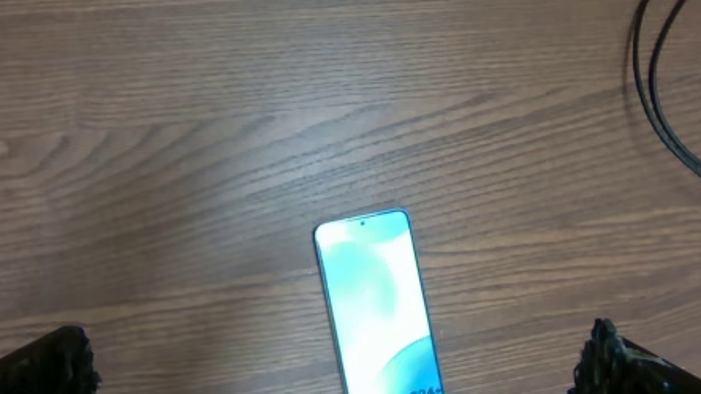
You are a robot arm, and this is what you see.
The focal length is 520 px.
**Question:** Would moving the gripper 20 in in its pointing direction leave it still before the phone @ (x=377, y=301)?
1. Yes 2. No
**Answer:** 2.

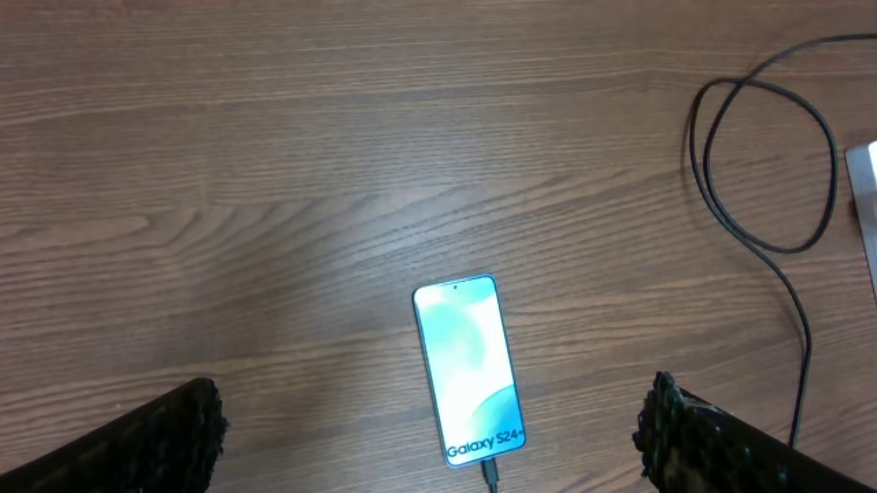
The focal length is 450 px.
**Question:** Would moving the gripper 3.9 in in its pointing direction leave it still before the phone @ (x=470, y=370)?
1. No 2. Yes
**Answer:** 2.

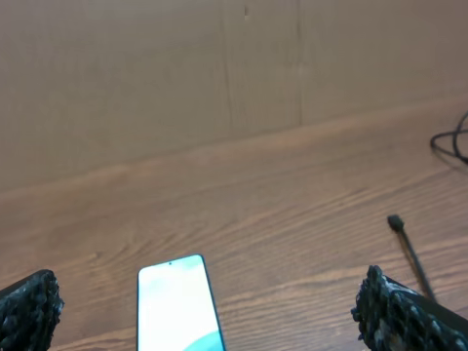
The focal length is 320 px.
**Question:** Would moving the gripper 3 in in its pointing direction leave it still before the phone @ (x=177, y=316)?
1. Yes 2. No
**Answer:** 1.

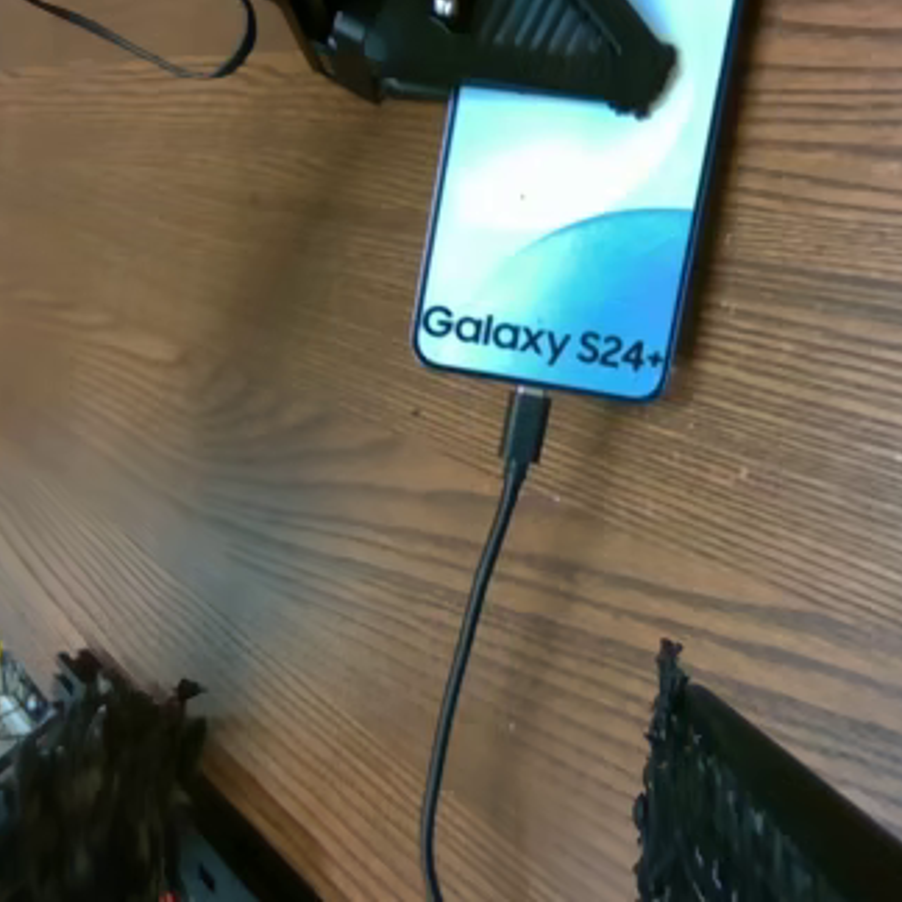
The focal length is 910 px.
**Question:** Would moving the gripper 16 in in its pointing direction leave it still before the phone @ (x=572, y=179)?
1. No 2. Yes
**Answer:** 1.

